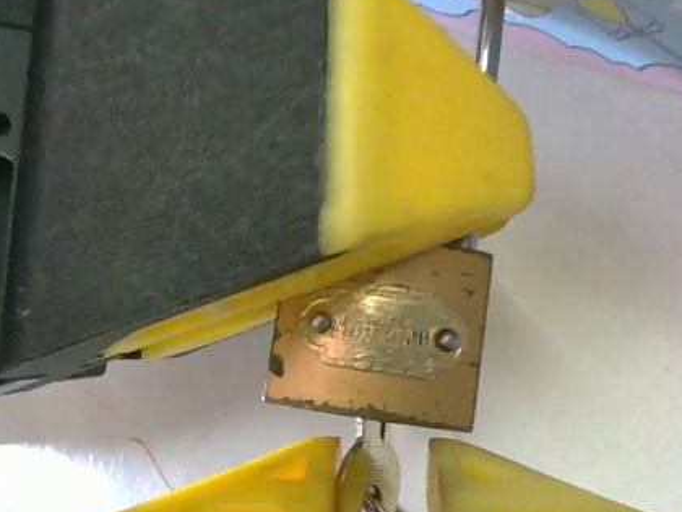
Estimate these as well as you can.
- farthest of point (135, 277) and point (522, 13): point (522, 13)
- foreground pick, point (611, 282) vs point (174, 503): point (174, 503)
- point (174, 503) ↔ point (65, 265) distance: 29 mm
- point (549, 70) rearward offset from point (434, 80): 64 mm
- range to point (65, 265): 65 mm
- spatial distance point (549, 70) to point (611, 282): 51 mm
